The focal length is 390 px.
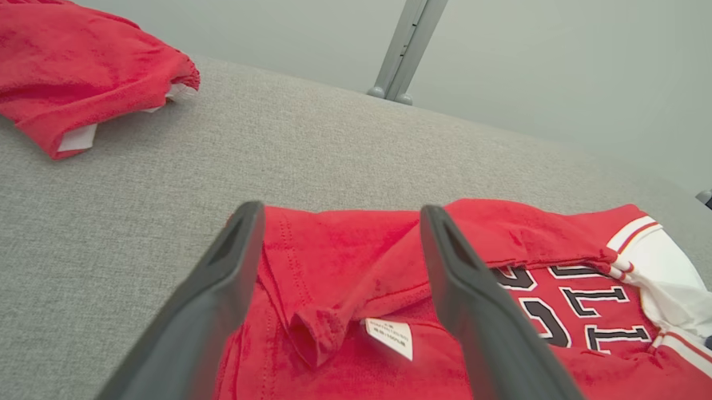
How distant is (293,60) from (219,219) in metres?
0.643

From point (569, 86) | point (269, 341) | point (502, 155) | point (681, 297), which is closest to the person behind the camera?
point (269, 341)

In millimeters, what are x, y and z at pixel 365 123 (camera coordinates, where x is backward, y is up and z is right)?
(-407, 81, 10)

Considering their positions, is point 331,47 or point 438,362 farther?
point 331,47

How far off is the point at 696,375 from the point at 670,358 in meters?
0.020

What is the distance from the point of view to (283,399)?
17.4 cm

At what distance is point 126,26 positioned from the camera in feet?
0.844

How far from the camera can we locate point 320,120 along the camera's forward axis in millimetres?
378

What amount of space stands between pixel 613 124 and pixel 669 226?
65.2 centimetres

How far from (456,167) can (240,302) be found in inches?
13.30

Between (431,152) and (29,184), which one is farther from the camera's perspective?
(431,152)

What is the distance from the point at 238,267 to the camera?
3.08 inches

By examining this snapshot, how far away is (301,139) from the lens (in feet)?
1.105

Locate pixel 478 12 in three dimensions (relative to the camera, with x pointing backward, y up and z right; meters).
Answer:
(-0.799, 0.384, 0.249)

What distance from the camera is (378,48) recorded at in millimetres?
819

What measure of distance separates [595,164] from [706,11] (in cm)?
62.8

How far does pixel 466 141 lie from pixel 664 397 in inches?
11.59

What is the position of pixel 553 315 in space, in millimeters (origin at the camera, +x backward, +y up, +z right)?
(-274, -79, 135)

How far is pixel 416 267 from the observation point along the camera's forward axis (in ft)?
0.737

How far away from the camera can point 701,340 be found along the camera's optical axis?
0.948 feet

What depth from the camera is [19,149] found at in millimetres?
227

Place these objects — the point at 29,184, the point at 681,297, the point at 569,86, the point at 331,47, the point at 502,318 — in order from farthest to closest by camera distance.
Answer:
1. the point at 569,86
2. the point at 331,47
3. the point at 681,297
4. the point at 29,184
5. the point at 502,318
